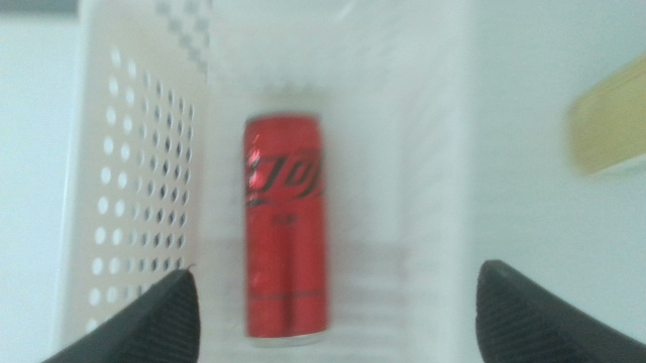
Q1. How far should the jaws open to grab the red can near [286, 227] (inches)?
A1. 1.9

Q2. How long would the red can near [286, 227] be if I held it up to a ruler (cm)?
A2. 13.0

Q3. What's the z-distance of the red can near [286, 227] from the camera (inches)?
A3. 10.4

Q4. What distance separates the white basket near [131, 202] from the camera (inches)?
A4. 9.2

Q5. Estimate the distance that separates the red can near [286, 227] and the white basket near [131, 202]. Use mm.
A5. 84

